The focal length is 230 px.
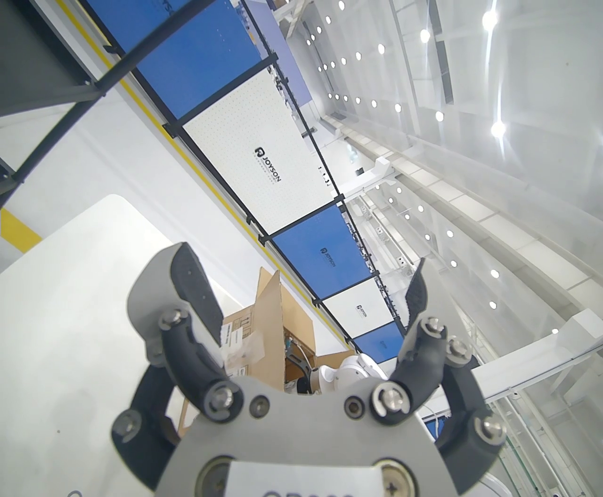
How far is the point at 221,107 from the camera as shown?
2.06 metres

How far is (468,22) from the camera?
10.992 feet

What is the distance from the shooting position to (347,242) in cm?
316.0

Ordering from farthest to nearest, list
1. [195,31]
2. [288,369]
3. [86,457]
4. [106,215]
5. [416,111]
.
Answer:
[416,111] → [195,31] → [288,369] → [106,215] → [86,457]

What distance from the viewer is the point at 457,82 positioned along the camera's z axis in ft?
13.94

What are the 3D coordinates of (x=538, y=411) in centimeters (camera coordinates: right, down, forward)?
(581.3, 406.3, 489.8)

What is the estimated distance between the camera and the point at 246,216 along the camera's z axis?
2.85 meters

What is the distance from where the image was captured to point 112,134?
4.698ft

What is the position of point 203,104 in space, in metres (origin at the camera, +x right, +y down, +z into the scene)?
(-0.951, -1.344, 2.023)

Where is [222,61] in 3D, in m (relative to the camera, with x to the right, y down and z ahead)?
(-0.711, -1.599, 1.832)

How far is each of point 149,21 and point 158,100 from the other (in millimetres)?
578

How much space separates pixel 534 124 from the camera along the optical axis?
10.992 feet

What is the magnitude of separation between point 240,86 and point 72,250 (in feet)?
7.21

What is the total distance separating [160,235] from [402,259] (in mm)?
7453

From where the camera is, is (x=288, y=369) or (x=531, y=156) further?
(x=531, y=156)

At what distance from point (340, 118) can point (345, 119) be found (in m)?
0.25

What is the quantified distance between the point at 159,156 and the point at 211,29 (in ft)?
3.60

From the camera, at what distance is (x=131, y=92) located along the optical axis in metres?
1.80

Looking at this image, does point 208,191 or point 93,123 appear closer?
point 93,123

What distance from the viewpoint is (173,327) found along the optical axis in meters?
0.07

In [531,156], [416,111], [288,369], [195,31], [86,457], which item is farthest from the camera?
[416,111]

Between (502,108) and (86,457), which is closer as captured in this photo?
(86,457)

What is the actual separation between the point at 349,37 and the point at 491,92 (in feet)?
15.81
